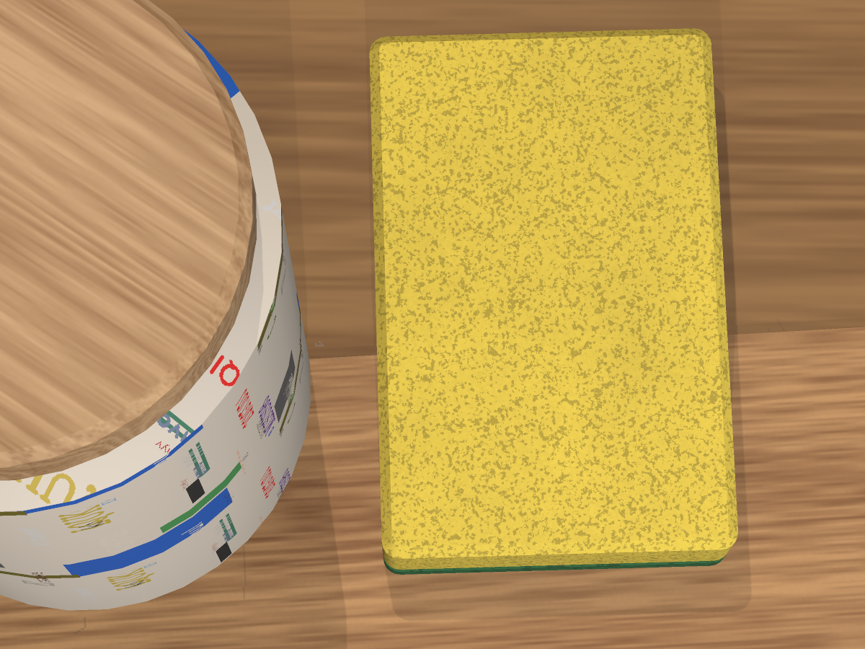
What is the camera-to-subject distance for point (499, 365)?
542 millimetres

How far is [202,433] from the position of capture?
44.3 cm

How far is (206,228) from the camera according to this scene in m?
0.423

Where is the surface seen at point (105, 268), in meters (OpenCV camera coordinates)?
(-0.050, -0.008, 0.422)

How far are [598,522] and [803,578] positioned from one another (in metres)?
0.050

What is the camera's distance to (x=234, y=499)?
50.8 centimetres

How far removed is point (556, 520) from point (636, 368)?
34mm

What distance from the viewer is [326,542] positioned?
558mm

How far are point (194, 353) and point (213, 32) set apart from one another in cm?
17.7

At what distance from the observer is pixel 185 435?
43.6cm

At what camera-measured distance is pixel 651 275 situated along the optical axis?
0.546 metres

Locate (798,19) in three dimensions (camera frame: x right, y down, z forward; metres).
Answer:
(0.077, -0.064, 0.585)

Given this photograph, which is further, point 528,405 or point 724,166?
point 724,166

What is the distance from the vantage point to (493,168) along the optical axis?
0.551 metres

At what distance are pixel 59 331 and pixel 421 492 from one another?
0.433 ft

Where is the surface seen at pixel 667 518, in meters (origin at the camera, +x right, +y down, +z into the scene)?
(0.045, 0.037, 0.535)

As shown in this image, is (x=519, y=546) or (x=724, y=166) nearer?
(x=519, y=546)

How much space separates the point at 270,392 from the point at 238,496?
38 mm

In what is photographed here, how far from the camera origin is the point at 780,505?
560mm

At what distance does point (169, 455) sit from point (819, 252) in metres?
0.186
